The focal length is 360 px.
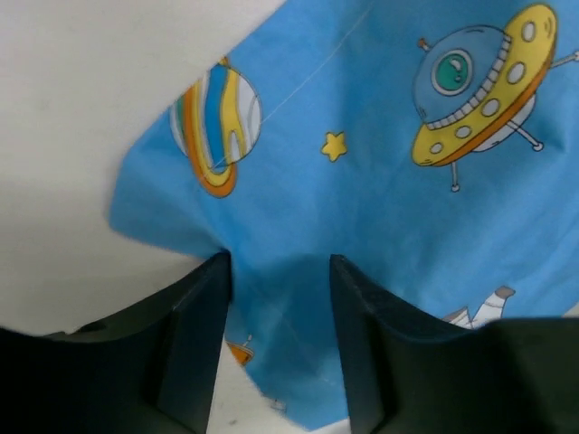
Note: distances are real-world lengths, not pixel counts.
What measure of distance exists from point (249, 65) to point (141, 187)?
0.060 m

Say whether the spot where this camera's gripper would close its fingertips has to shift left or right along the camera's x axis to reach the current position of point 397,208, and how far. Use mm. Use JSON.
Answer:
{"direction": "right", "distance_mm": 47}

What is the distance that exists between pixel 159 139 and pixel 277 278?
0.070m

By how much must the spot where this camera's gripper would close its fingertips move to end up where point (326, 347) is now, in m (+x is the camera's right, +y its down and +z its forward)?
(0.021, 0.039, 0.005)

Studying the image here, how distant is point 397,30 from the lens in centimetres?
12.7

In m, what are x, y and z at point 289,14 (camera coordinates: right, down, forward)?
(-0.001, -0.076, 0.128)

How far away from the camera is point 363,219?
0.141m

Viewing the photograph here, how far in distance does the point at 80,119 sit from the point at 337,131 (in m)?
0.097

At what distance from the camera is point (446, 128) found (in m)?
0.130

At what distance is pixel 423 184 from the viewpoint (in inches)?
5.34

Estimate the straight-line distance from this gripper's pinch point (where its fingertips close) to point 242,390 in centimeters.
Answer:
6.4

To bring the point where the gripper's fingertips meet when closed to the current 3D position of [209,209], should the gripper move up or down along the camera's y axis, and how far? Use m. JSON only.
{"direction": "up", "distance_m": 0.021}

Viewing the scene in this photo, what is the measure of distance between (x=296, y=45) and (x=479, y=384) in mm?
124

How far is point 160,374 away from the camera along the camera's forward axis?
7.2 cm

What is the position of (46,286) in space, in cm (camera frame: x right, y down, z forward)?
(-9.5, 2.5, 13.5)

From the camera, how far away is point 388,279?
0.142 metres

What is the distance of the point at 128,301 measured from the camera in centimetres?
14.4

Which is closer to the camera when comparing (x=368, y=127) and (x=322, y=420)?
(x=368, y=127)

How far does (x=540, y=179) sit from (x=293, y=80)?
0.099 m

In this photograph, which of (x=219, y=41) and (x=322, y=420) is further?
(x=322, y=420)

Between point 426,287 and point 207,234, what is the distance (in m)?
0.089

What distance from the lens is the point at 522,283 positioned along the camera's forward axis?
0.149 m

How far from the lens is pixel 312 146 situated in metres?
0.136

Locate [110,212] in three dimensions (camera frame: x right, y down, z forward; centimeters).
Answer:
(-7.0, -0.4, 13.7)
